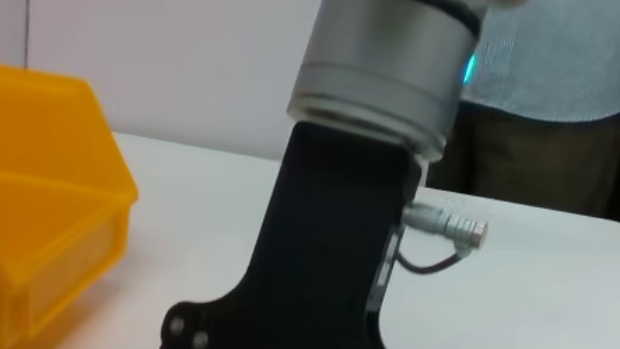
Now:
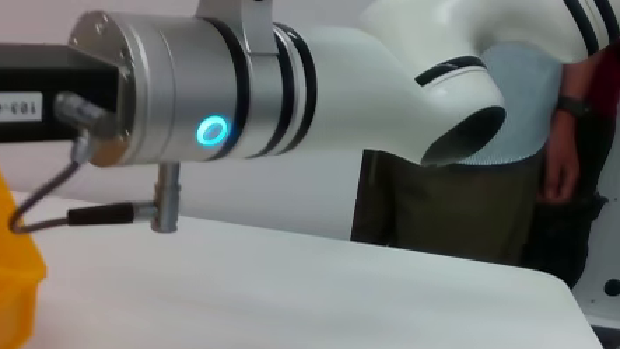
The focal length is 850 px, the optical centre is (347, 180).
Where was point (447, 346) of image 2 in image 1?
[519, 287]
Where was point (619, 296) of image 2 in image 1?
out of view
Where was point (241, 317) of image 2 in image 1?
hidden
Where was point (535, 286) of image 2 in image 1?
[611, 235]
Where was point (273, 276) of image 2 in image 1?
hidden
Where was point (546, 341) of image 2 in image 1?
out of view
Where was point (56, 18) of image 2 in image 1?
out of view
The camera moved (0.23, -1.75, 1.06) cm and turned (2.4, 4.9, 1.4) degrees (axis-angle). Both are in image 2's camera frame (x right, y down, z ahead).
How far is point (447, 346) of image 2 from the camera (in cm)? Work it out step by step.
Same point in image 1: (519, 287)
Lens distortion: small
Corrected for the turn = (519, 287) rotated by (-2.4, -4.9, -1.4) degrees = (448, 318)
Parallax in y = 318 - 346 = -28 px
Pixels from centre = 318 - 180 = 138 px
Depth = (focal length * move down - pixels from centre * move ahead) / parallax = (850 * (-1.75) - 138 * 1.06) / (-28) = (-1487.5 - 146.28) / (-28) = -1633.78 / (-28) = 58.3 cm
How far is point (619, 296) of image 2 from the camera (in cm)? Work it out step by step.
Same point in image 1: out of view, so can't triangulate
Depth by eye: about 202.0 cm
